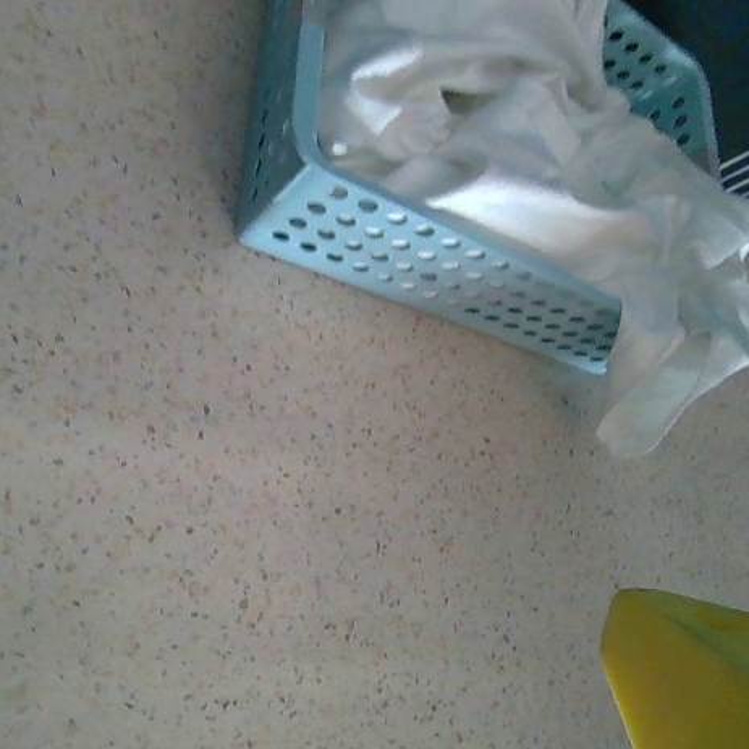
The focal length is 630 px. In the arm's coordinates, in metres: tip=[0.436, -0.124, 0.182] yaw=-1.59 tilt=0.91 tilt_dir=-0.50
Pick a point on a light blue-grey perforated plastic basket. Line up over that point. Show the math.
Light blue-grey perforated plastic basket: pixel (309, 214)
Going straight down, the gripper lands at: (62, 593)
Gap right in the image: about 0.074 m
Gap up in the image: about 0.154 m
Image right, in the arm's axes = (cos(yaw), sin(yaw)) = (cos(-1.59), sin(-1.59)) = (-0.019, -1.000)
Image up, in the arm's axes = (-sin(yaw), cos(yaw)) = (1.000, -0.019)
Move = gap right * image right + gap up * image up = 0.074 * (-0.019, -1.000) + 0.154 * (1.000, -0.019) = (0.153, -0.077) m
Target = tip + move = (0.436, -0.124) + (0.153, -0.077) = (0.589, -0.201) m
Length of the move = sqrt(0.153^2 + (-0.077)^2) = 0.171 m
Lined up before the move (within 0.02 m)? 0.171 >= 0.02, so no
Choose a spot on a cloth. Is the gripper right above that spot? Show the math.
Cloth: pixel (474, 105)
Going straight down, the gripper lands at: (62, 593)
Gap right in the image: about 0.146 m
Gap up in the image: about 0.220 m
Image right, in the arm's axes = (cos(yaw), sin(yaw)) = (cos(-1.59), sin(-1.59)) = (-0.019, -1.000)
Image up, in the arm's axes = (-sin(yaw), cos(yaw)) = (1.000, -0.019)
Move = gap right * image right + gap up * image up = 0.146 * (-0.019, -1.000) + 0.220 * (1.000, -0.019) = (0.217, -0.150) m
Target = tip + move = (0.436, -0.124) + (0.217, -0.150) = (0.653, -0.274) m
Length of the move = sqrt(0.217^2 + (-0.150)^2) = 0.264 m
Lined up (within 0.02 m)? 0.264 >= 0.02, so no
